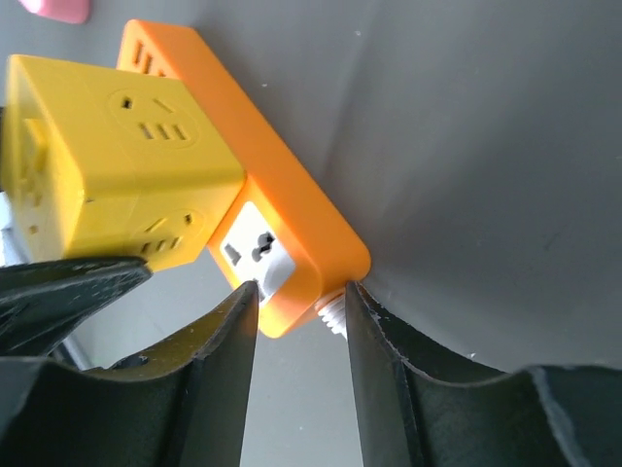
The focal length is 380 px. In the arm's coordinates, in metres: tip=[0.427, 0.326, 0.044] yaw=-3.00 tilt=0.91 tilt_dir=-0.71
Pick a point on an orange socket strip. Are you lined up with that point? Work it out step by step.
Orange socket strip: at (318, 252)
Going straight down, the gripper lands at: (301, 288)
Error right in the image ≈ 0.008 m
Error up in the image ≈ 0.017 m
Image right, in the arm's axes = (cos(yaw), sin(yaw)) = (cos(-3.00), sin(-3.00)) = (-0.990, -0.141)
Image up, in the arm's axes = (-sin(yaw), cos(yaw)) = (0.141, -0.990)
Move = error right · image right + error up · image up = 0.008 · (-0.990, -0.141) + 0.017 · (0.141, -0.990) = (-0.006, -0.018) m
Target = tip + move = (0.427, 0.326) + (-0.006, -0.018) = (0.421, 0.308) m
Distance to move = √((-0.006)² + (-0.018)²) = 0.019 m
Lined up (within 0.02 m)? 0.019 < 0.02, so yes
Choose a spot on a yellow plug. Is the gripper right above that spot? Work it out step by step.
Yellow plug: at (118, 165)
Going straight down, the gripper lands at: (301, 288)
Error right in the image ≈ -0.025 m
Error up in the image ≈ 0.048 m
Image right, in the arm's axes = (cos(yaw), sin(yaw)) = (cos(-3.00), sin(-3.00)) = (-0.990, -0.141)
Image up, in the arm's axes = (-sin(yaw), cos(yaw)) = (0.141, -0.990)
Move = error right · image right + error up · image up = -0.025 · (-0.990, -0.141) + 0.048 · (0.141, -0.990) = (0.032, -0.044) m
Target = tip + move = (0.427, 0.326) + (0.032, -0.044) = (0.459, 0.282) m
Distance to move = √(0.032² + (-0.044)²) = 0.054 m
Lined up (within 0.02 m)? 0.054 ≥ 0.02, so no
